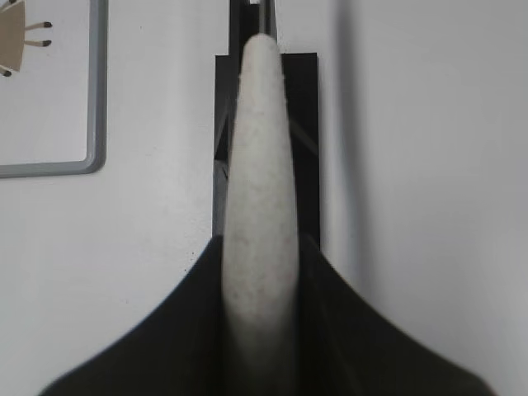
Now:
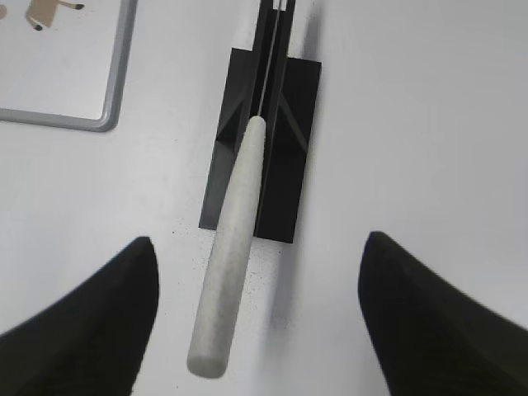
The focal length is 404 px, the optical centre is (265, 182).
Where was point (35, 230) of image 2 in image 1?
[38, 291]
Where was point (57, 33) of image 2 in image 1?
[28, 75]
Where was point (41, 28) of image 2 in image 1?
[10, 73]
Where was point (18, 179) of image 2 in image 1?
[12, 239]
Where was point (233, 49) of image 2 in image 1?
[217, 57]
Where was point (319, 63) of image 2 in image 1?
[315, 54]
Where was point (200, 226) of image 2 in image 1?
hidden
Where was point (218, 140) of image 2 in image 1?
[216, 159]
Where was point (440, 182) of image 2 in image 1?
[475, 163]
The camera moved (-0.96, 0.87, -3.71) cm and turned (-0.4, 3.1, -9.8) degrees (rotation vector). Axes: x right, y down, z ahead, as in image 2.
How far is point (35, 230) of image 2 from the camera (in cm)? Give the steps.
In image 1: (38, 291)
Lens distortion: small
Without the rotation = (38, 291) rotated by (0.4, -3.1, 9.8) degrees = (-7, 248)
Parallax in x = -7 - 35 = -42 px
Pixels from centre = -7 - 265 = -272 px
Depth = (focal length * move right - pixels from centre * move ahead) / parallax = (404 * (-0.96) - (-272) * (-3.71)) / (-42) = (-387.84 - 1009.12) / (-42) = -1396.96 / (-42) = 33.3 cm
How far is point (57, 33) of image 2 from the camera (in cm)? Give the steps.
In image 1: (28, 75)
Lens distortion: small
Without the rotation = (28, 75) rotated by (0.4, -3.1, 9.8) degrees = (20, 26)
Parallax in x = 20 - 57 = -37 px
Pixels from centre = 20 - 265 = -245 px
Depth = (focal length * move right - pixels from centre * move ahead) / parallax = (404 * (-0.96) - (-245) * (-3.71)) / (-37) = (-387.84 - 908.95) / (-37) = -1296.79 / (-37) = 35.0 cm
